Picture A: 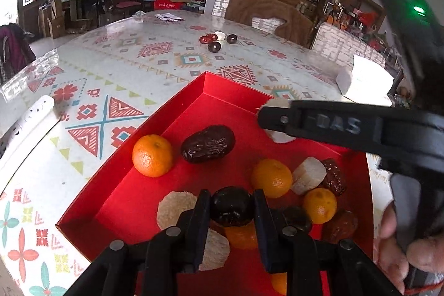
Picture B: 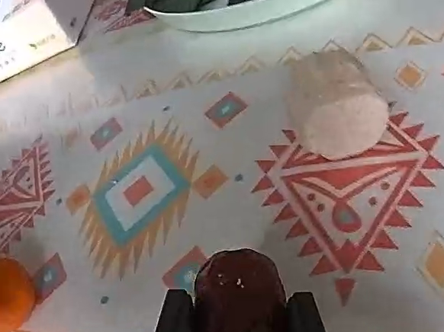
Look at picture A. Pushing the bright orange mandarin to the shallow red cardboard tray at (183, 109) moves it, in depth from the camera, farther
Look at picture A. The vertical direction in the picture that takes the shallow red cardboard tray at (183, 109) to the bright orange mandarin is down.
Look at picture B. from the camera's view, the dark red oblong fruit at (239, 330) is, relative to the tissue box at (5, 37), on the right.
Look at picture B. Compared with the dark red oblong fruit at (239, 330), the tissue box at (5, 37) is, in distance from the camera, farther.
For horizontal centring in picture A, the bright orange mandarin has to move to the right.
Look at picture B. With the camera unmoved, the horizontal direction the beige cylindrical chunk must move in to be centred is left.
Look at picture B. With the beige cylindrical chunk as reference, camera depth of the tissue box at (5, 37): farther.
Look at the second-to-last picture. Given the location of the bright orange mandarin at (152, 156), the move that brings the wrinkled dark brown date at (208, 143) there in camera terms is 4.1 centimeters to the left, 1.0 centimeters down and 2.7 centimeters back.
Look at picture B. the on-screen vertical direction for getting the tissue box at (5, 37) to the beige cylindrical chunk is down
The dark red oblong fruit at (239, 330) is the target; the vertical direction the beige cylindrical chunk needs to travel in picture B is down.
